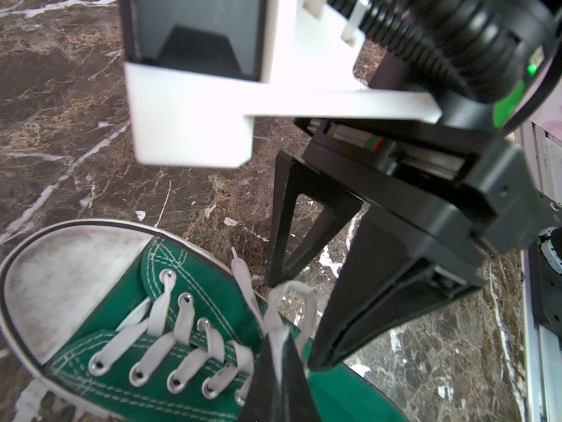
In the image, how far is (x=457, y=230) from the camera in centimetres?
6.8

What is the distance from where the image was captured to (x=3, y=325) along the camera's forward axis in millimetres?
108

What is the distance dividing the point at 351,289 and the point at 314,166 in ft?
0.17

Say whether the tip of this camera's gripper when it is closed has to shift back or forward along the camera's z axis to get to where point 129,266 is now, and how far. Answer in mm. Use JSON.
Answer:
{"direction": "forward", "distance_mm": 36}

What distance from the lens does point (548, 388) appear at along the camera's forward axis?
0.23 m

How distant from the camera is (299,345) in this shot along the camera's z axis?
12.4 cm

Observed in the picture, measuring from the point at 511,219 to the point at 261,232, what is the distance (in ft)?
0.52

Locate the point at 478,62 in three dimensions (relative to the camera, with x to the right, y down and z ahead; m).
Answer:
(0.047, -0.033, 0.057)

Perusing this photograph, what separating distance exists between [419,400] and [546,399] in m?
0.14

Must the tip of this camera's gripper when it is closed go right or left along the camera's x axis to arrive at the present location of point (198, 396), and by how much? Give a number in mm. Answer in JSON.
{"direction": "left", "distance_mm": 38}

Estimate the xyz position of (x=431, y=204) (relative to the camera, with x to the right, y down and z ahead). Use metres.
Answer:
(0.041, -0.002, 0.065)

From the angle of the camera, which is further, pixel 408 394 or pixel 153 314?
pixel 408 394

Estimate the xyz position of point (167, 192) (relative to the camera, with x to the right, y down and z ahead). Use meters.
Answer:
(-0.095, -0.014, 0.194)

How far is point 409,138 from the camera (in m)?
0.08

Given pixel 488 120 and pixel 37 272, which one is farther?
pixel 37 272

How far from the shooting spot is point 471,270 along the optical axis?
0.08m

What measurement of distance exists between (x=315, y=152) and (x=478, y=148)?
0.06 meters

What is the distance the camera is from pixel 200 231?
18.9 cm

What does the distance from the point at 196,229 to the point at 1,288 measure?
0.344 feet

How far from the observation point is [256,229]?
8.04 inches

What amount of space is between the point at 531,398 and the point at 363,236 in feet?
0.92

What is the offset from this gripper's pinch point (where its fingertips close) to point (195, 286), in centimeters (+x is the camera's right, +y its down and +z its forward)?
(-4.9, -0.8, 4.9)

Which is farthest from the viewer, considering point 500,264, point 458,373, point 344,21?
point 500,264

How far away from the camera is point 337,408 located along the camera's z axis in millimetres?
136

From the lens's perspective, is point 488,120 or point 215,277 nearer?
point 488,120

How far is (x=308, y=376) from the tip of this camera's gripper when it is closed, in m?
0.06

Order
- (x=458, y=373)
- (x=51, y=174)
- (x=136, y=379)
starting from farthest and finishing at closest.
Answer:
1. (x=458, y=373)
2. (x=51, y=174)
3. (x=136, y=379)
